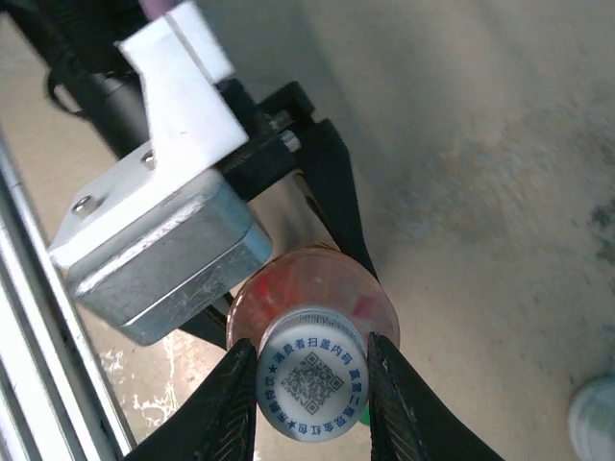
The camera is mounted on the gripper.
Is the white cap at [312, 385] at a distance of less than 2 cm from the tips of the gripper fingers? yes
